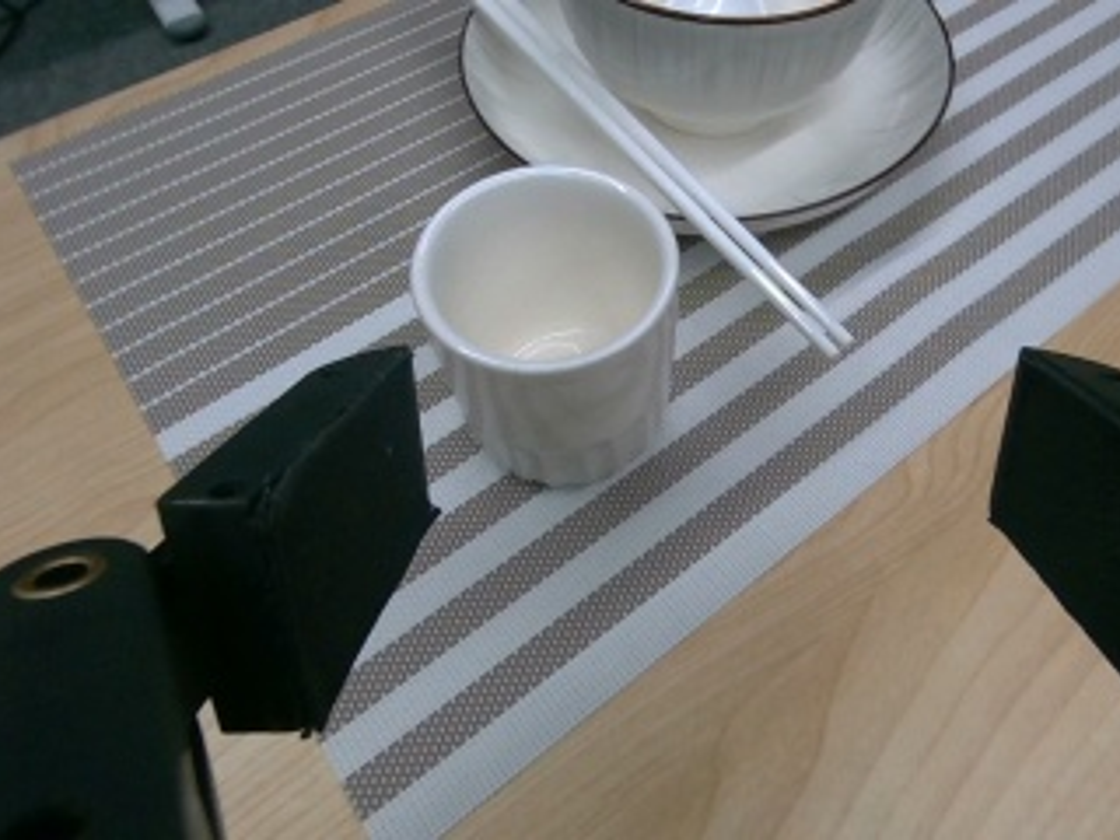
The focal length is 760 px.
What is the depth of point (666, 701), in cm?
20.0
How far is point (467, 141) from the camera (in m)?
0.30
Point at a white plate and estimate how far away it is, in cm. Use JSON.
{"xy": [869, 131], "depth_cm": 28.8}
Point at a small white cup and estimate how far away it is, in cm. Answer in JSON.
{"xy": [547, 316], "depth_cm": 24.2}
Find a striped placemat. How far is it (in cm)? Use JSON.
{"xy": [239, 194], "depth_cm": 28.6}
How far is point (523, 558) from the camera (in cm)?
21.8
